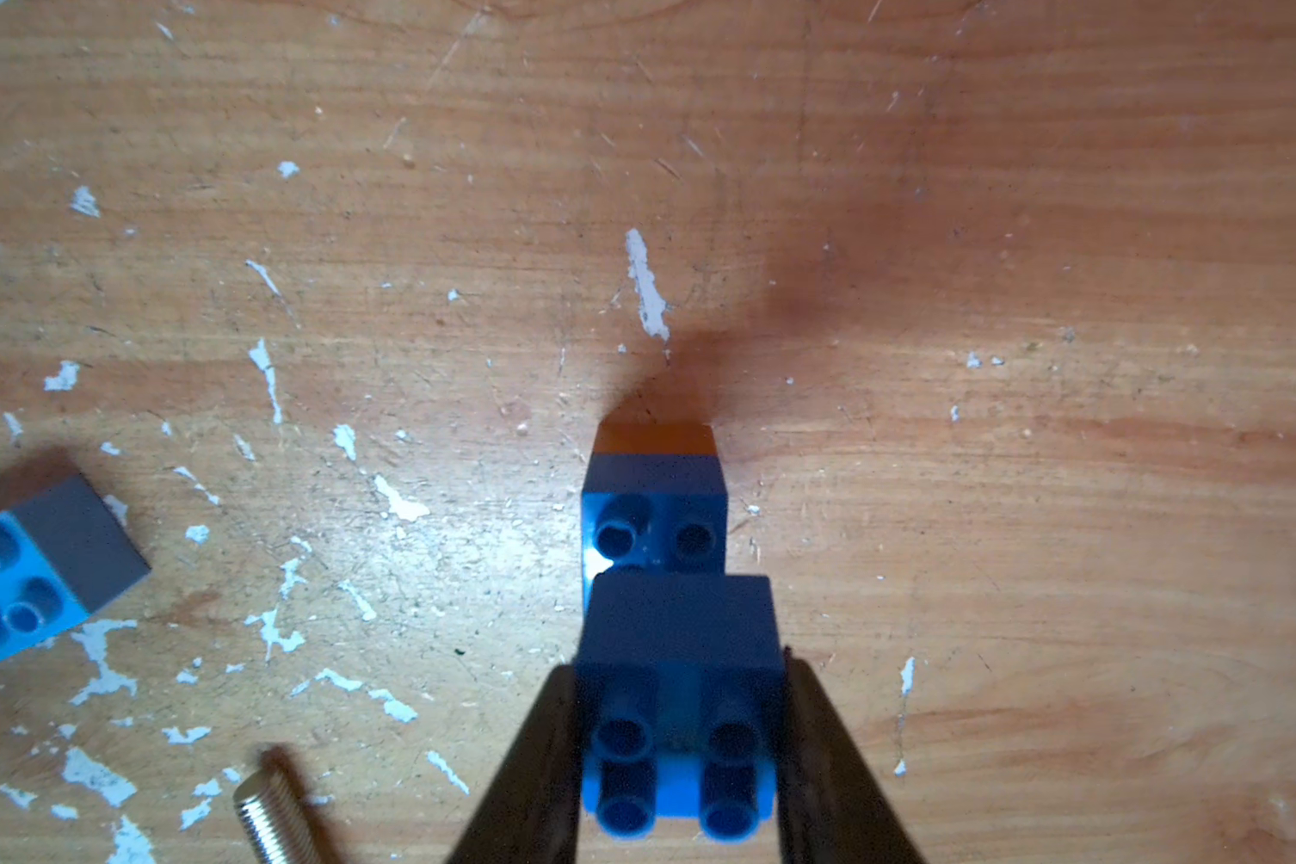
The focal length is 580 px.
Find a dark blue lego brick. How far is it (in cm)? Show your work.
Location: (677, 651)
Opposite edges: (579, 700), (782, 711)
Apparent size = √((782 − 579)² + (711 − 700)²) = 203 px
Physical size ≈ 2.9 cm
Depth = focal length × physical size ÷ apparent size = 580 × 2.9 ÷ 203 = 8.3 cm
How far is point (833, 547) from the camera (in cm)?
17.2
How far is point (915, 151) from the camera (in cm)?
14.6
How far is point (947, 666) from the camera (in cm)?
18.3
